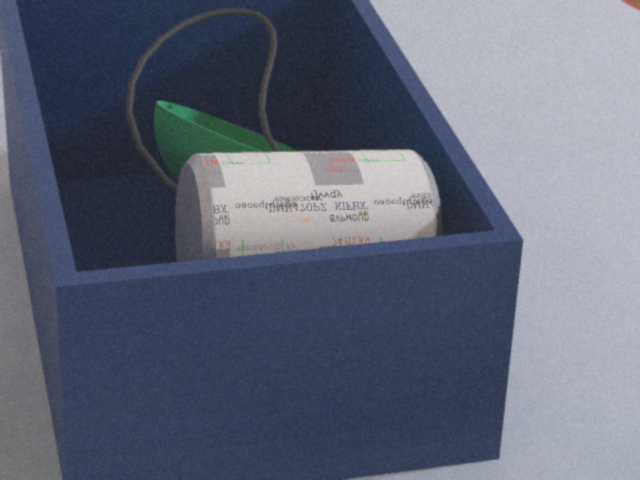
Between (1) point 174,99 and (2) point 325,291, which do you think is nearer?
(2) point 325,291

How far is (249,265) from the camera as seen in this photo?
28.36 inches

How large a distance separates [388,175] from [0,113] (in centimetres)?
38.6

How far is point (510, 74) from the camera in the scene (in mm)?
1158

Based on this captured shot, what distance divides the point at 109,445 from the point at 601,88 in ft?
1.697

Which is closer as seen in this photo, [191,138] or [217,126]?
[191,138]

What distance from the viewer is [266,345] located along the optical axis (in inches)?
29.21

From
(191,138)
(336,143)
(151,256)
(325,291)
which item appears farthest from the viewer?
(336,143)

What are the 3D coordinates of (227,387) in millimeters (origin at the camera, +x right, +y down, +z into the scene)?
(-40, 64, 749)

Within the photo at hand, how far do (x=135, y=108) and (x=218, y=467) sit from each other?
0.292 metres

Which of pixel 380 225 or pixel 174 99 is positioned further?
pixel 174 99

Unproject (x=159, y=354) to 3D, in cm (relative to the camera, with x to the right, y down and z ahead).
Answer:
(-6.8, 4.8, 73.1)

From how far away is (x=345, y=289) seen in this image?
28.99 inches

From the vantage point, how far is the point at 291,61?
1003 mm

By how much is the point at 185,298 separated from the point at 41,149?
127 millimetres

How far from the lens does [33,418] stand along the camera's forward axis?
2.699ft

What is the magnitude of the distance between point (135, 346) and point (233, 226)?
70 mm

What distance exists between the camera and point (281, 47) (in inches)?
39.26

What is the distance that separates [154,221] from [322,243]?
0.759ft

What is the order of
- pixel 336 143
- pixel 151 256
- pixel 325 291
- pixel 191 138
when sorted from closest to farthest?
1. pixel 325 291
2. pixel 191 138
3. pixel 151 256
4. pixel 336 143

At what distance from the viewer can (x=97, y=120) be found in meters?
0.994

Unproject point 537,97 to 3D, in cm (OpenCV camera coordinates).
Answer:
(14.2, -9.3, 113.0)

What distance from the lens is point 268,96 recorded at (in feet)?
3.319
